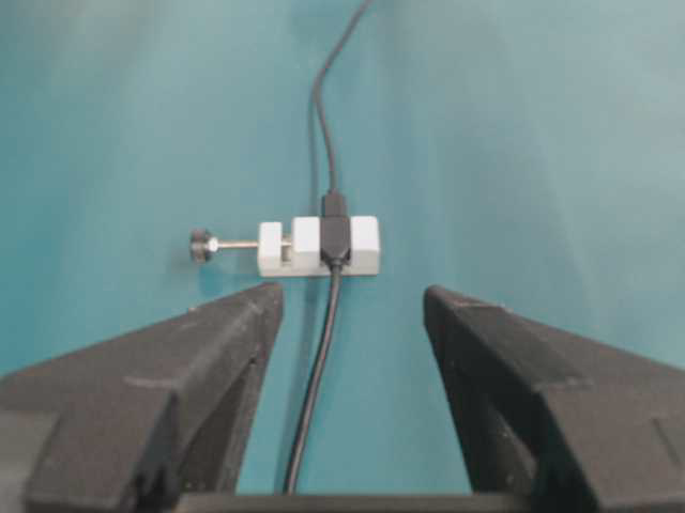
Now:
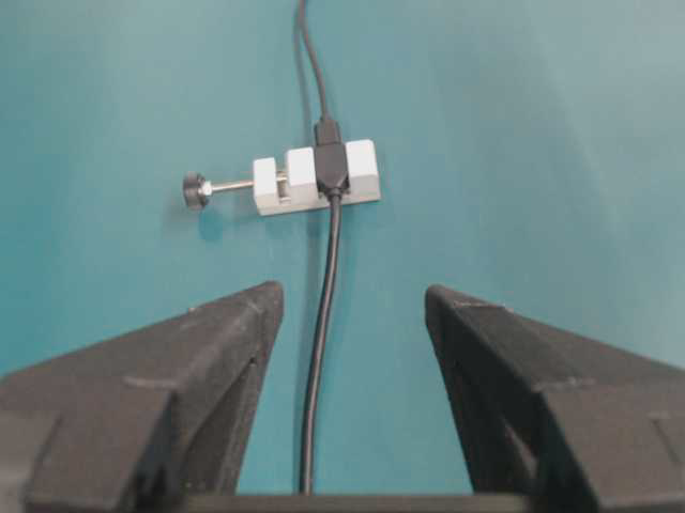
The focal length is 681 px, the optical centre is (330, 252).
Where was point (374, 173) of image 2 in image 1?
[375, 249]
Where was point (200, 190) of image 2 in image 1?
[206, 246]
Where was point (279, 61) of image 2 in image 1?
[293, 134]
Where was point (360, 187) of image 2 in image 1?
[360, 261]
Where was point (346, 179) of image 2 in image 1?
[348, 251]
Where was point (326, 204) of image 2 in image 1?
[327, 273]
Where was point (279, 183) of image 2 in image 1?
[284, 247]
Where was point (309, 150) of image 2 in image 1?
[316, 219]
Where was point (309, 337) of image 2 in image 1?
[297, 400]
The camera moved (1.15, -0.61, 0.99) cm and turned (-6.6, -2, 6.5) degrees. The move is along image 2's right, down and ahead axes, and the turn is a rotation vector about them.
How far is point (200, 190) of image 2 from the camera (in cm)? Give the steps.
In image 1: (206, 246)
Lens distortion: small
Corrected for the turn = (206, 246) rotated by (6.6, 2, -6.5) degrees = (225, 180)
Parallax in x = 225 − 200 = 25 px
Pixels from centre = 225 − 330 = -105 px
Depth = (focal length × move right − pixels from centre × move ahead) ÷ parallax = (681 × 1.15 − (-105) × 0.99) ÷ 25 = (783.15 − (-103.95)) ÷ 25 = 887.1 ÷ 25 = 35.5 cm
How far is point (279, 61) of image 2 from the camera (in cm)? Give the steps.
In image 1: (293, 134)
Lens distortion: small
Corrected for the turn = (293, 134) rotated by (6.6, 2, -6.5) degrees = (298, 55)
Parallax in x = 298 − 279 = 19 px
Pixels from centre = 298 − 330 = -32 px
Depth = (focal length × move right − pixels from centre × move ahead) ÷ parallax = (681 × 1.15 − (-32) × 0.99) ÷ 19 = (783.15 − (-31.68)) ÷ 19 = 814.83 ÷ 19 = 42.9 cm
